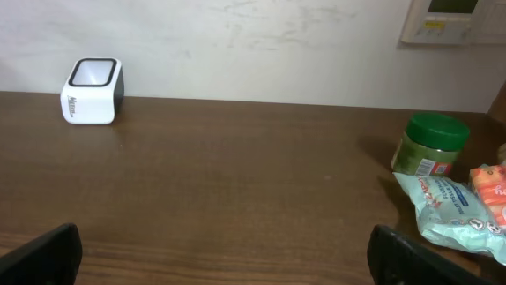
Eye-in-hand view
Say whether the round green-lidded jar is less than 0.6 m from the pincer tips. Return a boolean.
true
